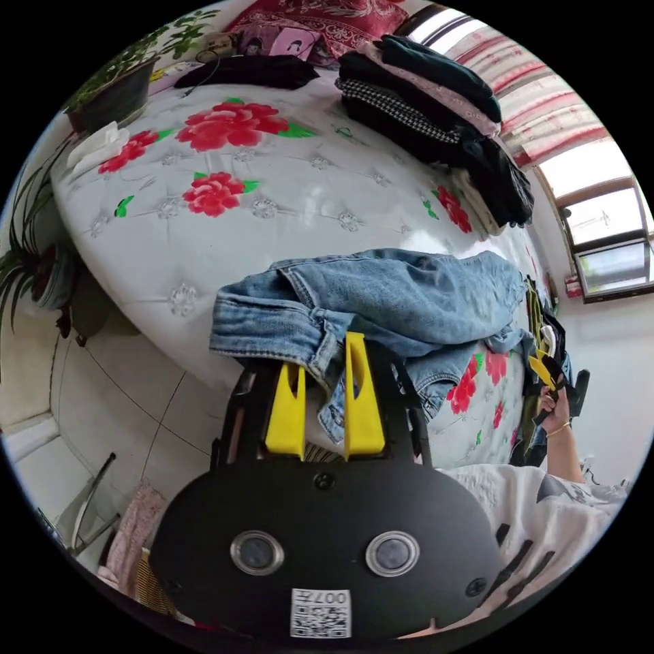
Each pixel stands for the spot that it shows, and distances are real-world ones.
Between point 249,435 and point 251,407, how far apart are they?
1.3 centimetres

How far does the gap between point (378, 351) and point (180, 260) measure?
0.637 ft

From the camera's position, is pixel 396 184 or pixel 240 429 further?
pixel 396 184

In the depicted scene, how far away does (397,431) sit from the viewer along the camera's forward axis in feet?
0.213

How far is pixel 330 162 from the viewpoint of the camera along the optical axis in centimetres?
22.9

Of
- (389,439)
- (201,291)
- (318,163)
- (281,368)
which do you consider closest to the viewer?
(389,439)

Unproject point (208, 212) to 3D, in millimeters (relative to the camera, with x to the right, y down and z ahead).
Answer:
(-132, -129, 158)

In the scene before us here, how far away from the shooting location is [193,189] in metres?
0.152

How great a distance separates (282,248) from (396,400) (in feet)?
0.584

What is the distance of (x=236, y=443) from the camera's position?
0.193 ft

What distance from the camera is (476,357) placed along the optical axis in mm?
323

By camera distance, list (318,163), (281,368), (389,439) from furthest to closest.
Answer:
(318,163) → (281,368) → (389,439)

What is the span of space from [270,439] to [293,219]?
216mm

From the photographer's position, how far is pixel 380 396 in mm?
79

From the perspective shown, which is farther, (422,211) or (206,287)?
(422,211)

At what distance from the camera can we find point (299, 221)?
198 mm

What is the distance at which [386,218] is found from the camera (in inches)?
9.98

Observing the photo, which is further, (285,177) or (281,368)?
(285,177)

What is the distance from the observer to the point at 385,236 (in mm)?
247

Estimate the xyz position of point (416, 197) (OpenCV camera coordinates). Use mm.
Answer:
(171, -266, 299)

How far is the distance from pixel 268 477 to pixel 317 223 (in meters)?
0.235

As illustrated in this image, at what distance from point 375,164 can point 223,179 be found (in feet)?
0.879

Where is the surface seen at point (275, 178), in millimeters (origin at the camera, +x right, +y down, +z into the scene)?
(-70, -196, 192)
